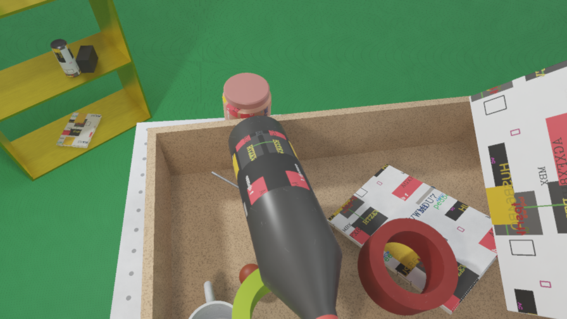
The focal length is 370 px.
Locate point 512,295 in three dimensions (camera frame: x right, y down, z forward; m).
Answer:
(0.286, 0.169, 0.456)

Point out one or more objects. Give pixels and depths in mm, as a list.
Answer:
- book (427, 207): 566 mm
- mug (212, 306): 461 mm

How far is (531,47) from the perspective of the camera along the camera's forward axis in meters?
2.183

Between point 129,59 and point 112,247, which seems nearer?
point 112,247

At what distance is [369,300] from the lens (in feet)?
1.773

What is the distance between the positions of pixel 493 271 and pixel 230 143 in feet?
1.507

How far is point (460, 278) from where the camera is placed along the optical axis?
1.571 ft

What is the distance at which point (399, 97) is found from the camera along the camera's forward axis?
1.860 metres

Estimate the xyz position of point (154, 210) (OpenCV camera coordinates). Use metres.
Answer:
(-0.170, 0.067, 0.479)

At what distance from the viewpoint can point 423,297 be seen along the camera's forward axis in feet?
1.384

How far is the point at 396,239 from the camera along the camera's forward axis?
0.491 metres

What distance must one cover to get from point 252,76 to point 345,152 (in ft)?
0.743

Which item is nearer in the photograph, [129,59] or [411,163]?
[411,163]

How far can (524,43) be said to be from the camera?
2198mm

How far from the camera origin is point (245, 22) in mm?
2168

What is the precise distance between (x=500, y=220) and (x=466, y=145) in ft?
0.966

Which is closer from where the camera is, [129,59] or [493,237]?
[493,237]

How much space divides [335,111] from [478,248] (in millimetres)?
290
